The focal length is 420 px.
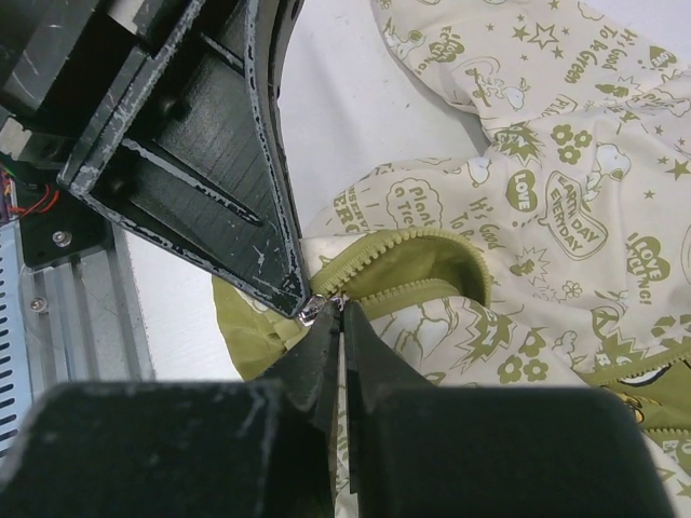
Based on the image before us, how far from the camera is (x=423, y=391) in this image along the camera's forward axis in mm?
34

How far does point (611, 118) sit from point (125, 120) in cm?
34.2

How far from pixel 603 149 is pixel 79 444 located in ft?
1.229

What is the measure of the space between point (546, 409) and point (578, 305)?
0.315m

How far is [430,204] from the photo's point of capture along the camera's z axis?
0.300m

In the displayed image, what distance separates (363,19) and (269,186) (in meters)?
0.364

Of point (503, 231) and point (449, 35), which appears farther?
point (449, 35)

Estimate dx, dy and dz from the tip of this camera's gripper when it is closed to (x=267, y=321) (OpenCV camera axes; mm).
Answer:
(-30, 6, 18)

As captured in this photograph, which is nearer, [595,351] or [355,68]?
[595,351]

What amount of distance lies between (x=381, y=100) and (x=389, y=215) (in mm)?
145

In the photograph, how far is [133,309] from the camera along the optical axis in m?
0.331

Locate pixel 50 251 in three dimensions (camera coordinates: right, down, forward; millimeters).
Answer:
(-246, -8, 345)

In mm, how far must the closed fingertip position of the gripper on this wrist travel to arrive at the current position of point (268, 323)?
35

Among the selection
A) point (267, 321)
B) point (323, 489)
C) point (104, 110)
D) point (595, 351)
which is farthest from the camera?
point (595, 351)

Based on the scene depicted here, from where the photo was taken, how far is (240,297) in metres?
0.169

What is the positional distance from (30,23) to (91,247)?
0.265 meters

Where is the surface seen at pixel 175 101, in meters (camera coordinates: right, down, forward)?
(-0.056, -0.052, 0.137)

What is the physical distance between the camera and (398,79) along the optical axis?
400mm

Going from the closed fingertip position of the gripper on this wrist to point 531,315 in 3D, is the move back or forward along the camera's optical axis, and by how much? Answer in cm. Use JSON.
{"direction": "forward", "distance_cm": 13.1}

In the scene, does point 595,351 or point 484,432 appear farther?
point 595,351

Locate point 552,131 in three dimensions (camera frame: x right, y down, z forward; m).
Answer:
(0.162, -0.104, 0.330)

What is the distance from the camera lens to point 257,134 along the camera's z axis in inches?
5.31

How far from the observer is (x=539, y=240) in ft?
1.044

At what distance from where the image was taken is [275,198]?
14.4 centimetres

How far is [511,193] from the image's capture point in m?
0.301

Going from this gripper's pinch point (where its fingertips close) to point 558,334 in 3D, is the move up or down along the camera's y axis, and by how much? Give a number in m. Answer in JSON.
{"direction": "down", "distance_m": 0.030}

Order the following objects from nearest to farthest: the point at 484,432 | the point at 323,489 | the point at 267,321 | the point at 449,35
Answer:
1. the point at 484,432
2. the point at 323,489
3. the point at 267,321
4. the point at 449,35
